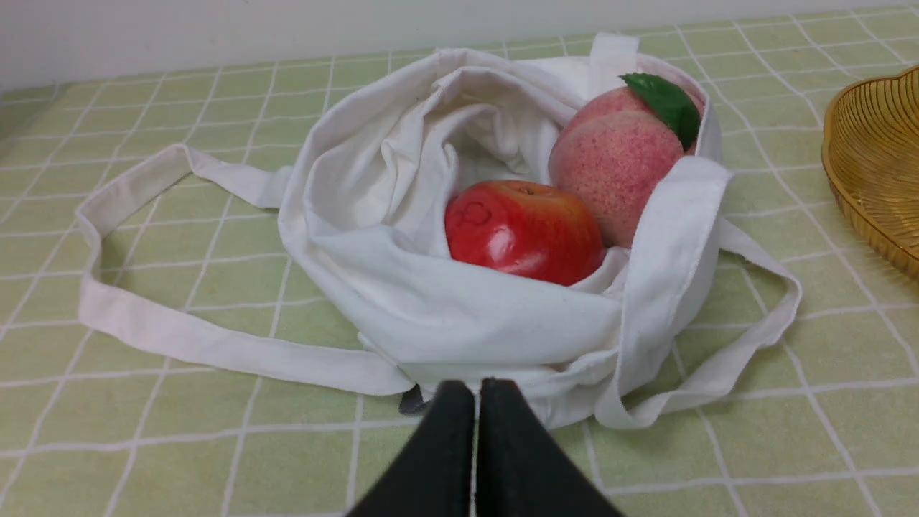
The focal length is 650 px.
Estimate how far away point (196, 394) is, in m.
0.295
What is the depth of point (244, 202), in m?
0.406
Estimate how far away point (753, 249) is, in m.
0.330
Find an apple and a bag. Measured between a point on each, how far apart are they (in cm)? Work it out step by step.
Apple: at (524, 233), depth ≈ 25.2 cm
Bag: at (460, 316), depth ≈ 23.1 cm
Offset across the image ≈ 4.0 cm
Depth offset = 25.2 − 23.1 = 2.1 cm
Total distance = √(offset across the image² + depth offset²) = √(4.0² + 2.1²) = 4.5 cm
